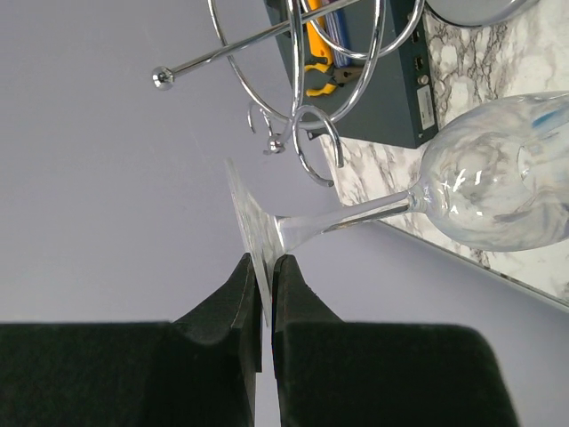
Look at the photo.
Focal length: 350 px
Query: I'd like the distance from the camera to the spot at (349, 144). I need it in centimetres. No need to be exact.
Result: 65 centimetres
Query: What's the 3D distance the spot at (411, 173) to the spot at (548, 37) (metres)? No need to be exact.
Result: 0.26 metres
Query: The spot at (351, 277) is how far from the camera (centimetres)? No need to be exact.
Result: 66 centimetres
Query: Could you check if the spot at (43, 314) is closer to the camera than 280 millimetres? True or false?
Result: false
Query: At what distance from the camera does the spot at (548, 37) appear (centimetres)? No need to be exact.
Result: 29 centimetres
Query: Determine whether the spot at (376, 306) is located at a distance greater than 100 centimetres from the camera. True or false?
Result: false
